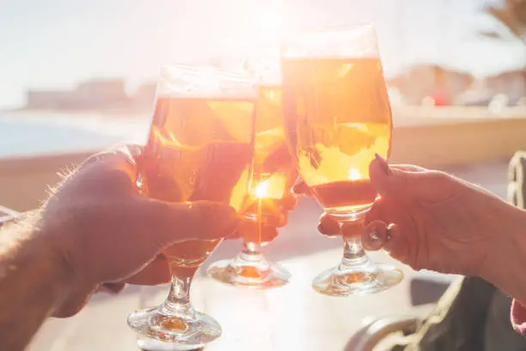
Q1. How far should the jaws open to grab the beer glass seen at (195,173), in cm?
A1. 7.2 cm

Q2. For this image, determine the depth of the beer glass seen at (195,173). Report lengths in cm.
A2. 62.8 cm

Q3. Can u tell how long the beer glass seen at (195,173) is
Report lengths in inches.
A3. 7.3 in

